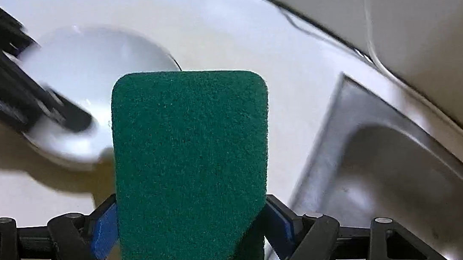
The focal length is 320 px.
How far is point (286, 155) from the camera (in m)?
0.28
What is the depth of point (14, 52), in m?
0.21
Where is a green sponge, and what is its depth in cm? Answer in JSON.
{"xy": [189, 133], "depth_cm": 12.4}
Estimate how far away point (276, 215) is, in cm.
11.2
